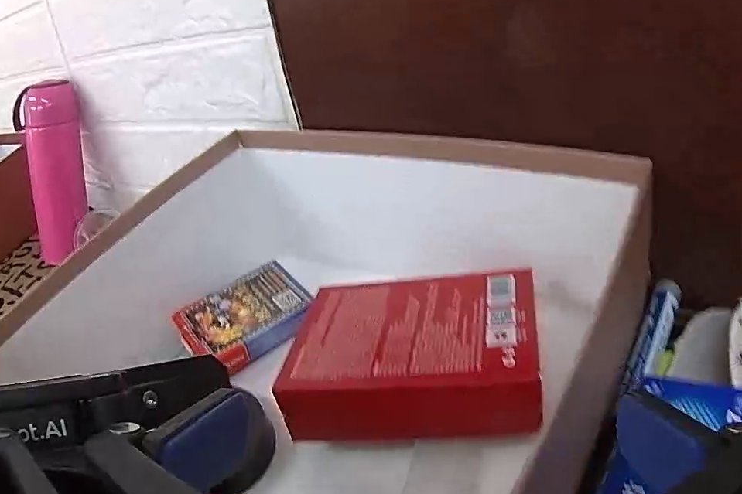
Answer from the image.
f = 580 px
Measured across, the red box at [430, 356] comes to 13.6cm.
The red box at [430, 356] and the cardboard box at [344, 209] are 15.5cm apart.
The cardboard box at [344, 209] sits 40.5cm from the camera.
